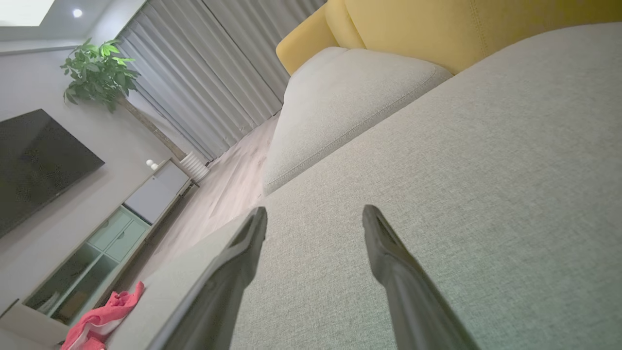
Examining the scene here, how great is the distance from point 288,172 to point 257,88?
3368 mm

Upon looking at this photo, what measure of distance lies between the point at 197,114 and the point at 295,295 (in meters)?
4.145

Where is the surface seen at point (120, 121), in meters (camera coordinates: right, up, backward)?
(-2.381, 0.906, -2.913)

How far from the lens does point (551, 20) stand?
0.407 metres

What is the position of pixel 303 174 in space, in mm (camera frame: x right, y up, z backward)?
(-15, 37, -452)

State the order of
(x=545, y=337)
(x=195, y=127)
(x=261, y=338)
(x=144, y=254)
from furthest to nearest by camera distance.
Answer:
(x=195, y=127) > (x=144, y=254) > (x=261, y=338) > (x=545, y=337)

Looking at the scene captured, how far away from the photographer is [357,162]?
13.38 inches

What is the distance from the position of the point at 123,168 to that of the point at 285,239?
10.416 ft

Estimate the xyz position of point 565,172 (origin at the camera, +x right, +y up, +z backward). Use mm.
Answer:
(180, 15, -162)

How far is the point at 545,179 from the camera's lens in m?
0.168

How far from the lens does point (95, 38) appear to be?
2.993 meters

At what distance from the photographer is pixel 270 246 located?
30.8cm

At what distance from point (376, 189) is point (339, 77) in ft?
2.499

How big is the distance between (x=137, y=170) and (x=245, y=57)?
205.1cm

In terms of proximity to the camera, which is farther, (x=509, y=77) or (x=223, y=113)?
(x=223, y=113)

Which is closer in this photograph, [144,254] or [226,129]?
[144,254]

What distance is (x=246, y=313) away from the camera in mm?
249

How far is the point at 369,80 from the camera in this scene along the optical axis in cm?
65.5

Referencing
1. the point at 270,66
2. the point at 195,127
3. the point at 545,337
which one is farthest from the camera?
the point at 195,127

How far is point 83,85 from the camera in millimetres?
2523

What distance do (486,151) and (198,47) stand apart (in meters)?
3.991

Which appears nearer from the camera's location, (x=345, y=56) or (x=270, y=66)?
(x=345, y=56)

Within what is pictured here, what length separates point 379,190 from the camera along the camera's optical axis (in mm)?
263
